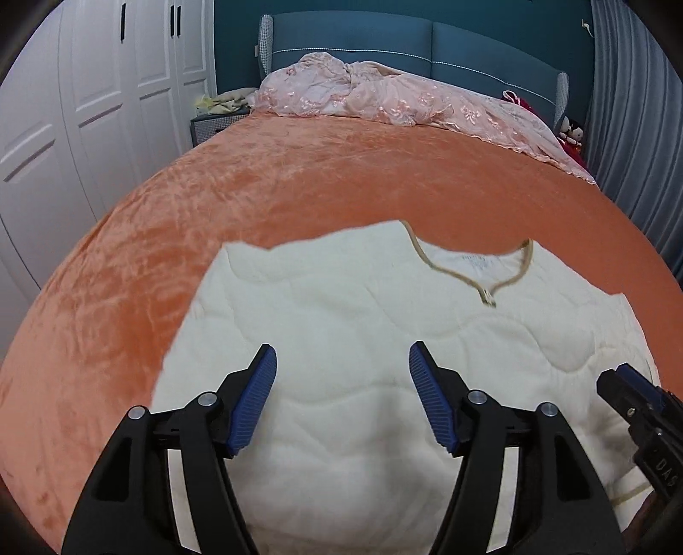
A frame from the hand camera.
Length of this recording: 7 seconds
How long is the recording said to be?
7 seconds
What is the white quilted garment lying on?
The orange bedspread
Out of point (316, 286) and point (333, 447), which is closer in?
point (333, 447)
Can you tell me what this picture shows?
A white quilted garment with tan trim at the neck lies on a bed with an orange cover, with black and blue gripper fingers in the foreground.
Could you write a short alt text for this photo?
Gripper fingers in front of a white quilted top spread out on a bed.
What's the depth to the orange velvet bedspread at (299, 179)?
43.3 cm
